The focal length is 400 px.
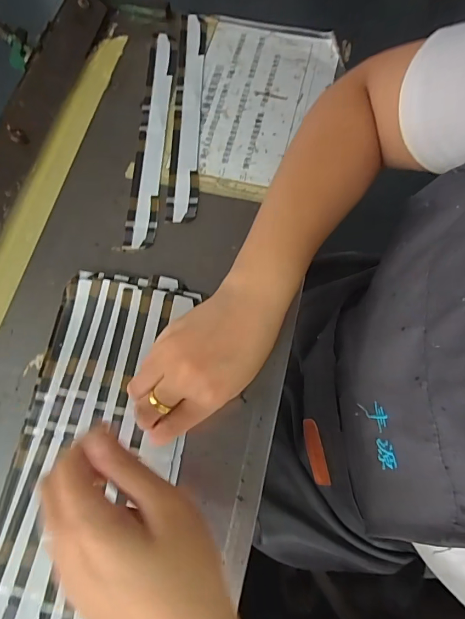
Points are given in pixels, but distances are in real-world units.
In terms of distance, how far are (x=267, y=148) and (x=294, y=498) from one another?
0.373m

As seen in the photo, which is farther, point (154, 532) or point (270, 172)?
point (270, 172)

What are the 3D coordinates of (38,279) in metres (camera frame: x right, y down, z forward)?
(-0.171, -0.026, 0.356)

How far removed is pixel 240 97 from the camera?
424 millimetres

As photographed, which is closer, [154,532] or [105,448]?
[154,532]

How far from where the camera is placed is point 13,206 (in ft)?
1.210

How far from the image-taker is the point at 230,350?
0.877ft

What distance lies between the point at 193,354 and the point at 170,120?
26.9 centimetres

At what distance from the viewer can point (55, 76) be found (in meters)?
0.415

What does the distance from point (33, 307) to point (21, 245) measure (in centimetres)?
5.9

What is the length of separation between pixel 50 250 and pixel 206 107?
0.214 meters

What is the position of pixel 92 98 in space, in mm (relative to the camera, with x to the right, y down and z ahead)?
(-146, -221, 420)

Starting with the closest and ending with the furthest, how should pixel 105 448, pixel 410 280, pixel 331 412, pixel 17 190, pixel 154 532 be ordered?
pixel 154 532 → pixel 105 448 → pixel 410 280 → pixel 17 190 → pixel 331 412

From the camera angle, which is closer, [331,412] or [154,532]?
[154,532]

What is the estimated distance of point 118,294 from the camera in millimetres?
342

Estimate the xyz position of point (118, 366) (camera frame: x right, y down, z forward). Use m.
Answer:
(-0.094, 0.047, 0.331)

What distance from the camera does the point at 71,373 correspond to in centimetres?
32.8

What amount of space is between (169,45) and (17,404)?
39.8 cm

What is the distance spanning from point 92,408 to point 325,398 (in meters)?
0.243

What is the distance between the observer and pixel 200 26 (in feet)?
1.476

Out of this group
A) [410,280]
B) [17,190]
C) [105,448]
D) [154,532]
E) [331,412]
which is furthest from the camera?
[331,412]

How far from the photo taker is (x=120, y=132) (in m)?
0.408

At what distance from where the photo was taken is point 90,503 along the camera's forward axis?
0.617ft
